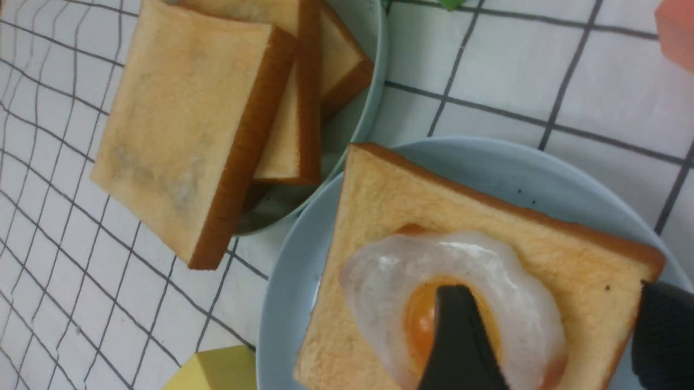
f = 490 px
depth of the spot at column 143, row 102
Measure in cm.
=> Somewhere near 27.2 cm.
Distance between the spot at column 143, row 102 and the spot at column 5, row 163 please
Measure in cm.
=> I get 33.0 cm.
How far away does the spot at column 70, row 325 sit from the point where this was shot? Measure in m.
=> About 0.391 m from the camera.
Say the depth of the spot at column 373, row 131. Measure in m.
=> About 0.243 m.
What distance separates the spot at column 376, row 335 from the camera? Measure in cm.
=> Roughly 20.0 cm from the viewpoint.
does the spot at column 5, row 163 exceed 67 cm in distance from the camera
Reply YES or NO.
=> NO
